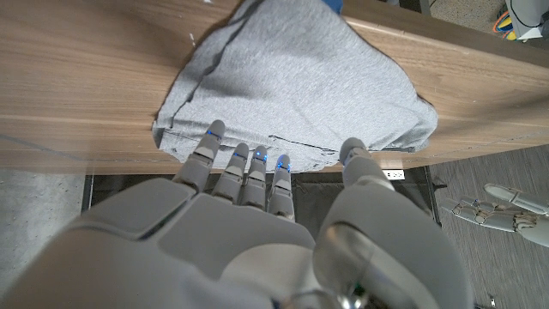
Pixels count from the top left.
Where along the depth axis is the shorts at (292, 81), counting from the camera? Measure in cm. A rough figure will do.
19
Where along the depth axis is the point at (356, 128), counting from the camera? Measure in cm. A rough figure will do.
32
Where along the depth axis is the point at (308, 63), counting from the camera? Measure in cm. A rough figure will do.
17
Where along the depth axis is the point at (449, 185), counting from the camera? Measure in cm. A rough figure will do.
157
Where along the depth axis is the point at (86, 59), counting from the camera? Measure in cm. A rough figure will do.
16
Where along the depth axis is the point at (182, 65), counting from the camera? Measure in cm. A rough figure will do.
17
